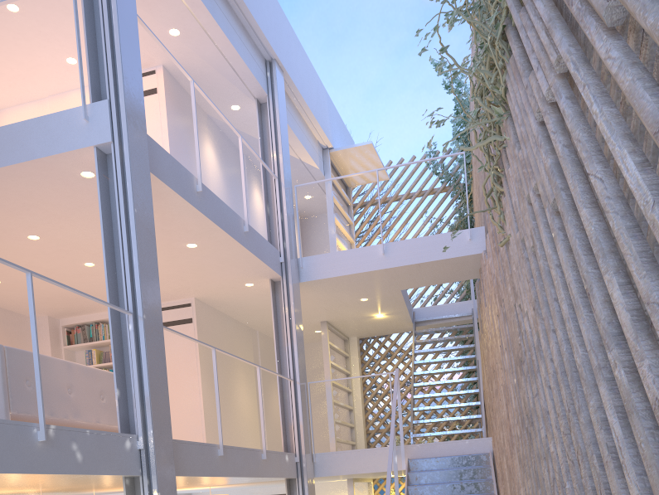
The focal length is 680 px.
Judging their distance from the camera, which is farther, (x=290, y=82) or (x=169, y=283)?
(x=290, y=82)

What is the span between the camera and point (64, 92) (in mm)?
5022

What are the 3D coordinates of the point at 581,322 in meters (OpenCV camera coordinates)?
(0.43, 0.12, 1.20)

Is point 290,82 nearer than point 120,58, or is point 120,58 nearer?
point 120,58

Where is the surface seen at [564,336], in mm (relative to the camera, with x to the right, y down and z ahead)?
(480, 168, 1425)

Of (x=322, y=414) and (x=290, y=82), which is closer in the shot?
(x=290, y=82)

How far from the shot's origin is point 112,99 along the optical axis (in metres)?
3.17

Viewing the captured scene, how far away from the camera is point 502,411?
3154 millimetres

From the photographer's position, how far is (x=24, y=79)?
4.88 metres

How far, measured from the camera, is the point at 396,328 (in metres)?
6.35

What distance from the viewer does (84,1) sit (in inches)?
132

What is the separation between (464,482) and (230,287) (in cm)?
210

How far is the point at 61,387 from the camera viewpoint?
2.88 metres

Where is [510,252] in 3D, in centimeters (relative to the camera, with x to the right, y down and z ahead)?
(62, 2, 248)

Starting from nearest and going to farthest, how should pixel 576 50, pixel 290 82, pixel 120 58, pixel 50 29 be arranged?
pixel 576 50 < pixel 120 58 < pixel 50 29 < pixel 290 82

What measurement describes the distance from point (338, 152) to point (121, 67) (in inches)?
130

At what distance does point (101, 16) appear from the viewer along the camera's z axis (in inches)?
129

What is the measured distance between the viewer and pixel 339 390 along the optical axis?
20.0 ft

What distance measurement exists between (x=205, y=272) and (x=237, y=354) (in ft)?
3.83

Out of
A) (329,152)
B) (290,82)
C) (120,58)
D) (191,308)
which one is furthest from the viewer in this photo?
(329,152)

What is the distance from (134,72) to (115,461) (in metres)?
1.61

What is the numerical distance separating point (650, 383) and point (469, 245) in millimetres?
3912

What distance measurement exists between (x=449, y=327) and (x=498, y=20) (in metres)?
3.74
